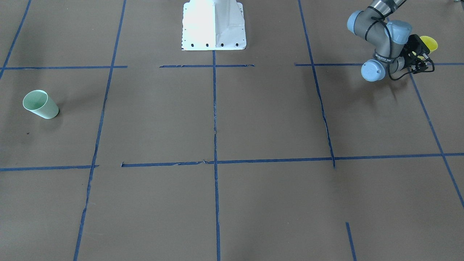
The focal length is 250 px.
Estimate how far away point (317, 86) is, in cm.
97.8
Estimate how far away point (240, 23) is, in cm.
106.4
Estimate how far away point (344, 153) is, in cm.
87.1
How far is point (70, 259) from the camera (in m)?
0.70
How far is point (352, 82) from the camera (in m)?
0.99
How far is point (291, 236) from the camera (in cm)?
75.1
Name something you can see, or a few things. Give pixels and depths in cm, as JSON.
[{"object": "white pedestal column", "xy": [208, 25], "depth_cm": 99.5}, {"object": "green cup", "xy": [38, 102], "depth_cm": 85.3}]
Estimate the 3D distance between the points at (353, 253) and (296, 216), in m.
0.19
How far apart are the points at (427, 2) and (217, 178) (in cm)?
131.4
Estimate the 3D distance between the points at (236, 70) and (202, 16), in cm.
24.9
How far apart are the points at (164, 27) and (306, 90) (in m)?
0.66
